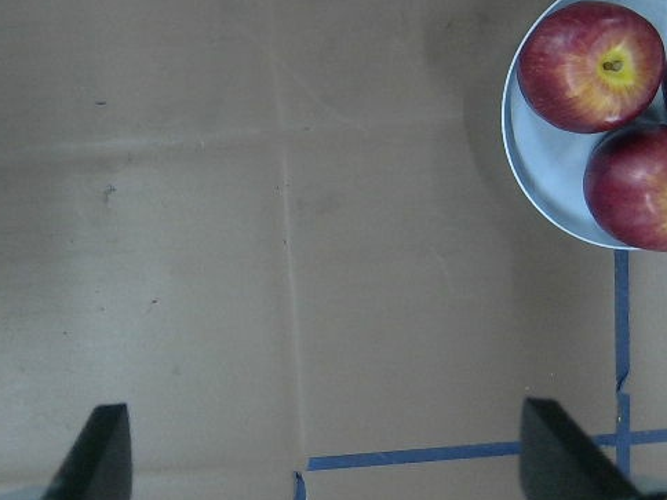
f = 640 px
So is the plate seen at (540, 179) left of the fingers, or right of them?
right
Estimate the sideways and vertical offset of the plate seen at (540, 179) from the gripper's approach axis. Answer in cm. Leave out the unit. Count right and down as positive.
(16.4, -3.8)
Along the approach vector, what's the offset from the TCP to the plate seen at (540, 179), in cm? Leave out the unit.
26.7
